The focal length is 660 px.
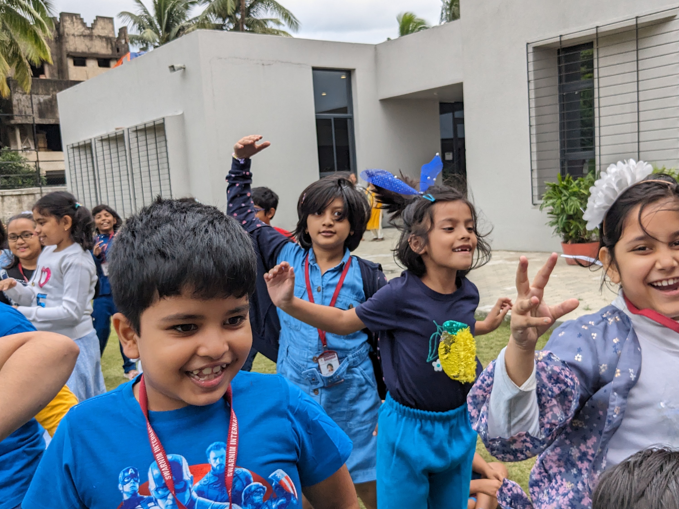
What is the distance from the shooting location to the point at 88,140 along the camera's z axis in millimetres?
17639

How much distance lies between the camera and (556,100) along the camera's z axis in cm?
1059

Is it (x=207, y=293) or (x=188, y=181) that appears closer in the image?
(x=207, y=293)

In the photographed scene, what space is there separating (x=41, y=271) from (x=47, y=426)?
6.79 ft

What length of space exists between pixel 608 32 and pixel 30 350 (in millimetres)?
10112

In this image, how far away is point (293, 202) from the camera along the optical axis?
1408 centimetres

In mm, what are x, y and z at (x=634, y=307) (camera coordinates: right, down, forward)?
(731, 132, 1612)

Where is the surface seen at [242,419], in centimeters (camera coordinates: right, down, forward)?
(-18, 31, 123)

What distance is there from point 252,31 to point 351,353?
24.6 m

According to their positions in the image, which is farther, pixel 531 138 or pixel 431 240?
pixel 531 138

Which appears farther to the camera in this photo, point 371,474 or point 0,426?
point 371,474

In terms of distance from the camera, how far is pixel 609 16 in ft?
31.5

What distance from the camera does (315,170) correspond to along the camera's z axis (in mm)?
14203

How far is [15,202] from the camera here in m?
18.8

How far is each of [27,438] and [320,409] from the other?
1.10 meters

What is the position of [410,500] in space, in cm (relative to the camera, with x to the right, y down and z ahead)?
(24, 84, 221)

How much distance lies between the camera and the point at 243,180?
3.29 meters

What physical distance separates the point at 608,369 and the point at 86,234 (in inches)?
138

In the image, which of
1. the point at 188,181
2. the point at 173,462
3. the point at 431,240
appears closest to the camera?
the point at 173,462

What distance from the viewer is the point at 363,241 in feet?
47.3

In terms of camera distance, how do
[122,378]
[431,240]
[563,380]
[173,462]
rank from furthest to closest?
1. [122,378]
2. [431,240]
3. [563,380]
4. [173,462]

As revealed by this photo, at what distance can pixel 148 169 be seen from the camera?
597 inches

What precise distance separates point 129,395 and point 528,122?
10.4 meters
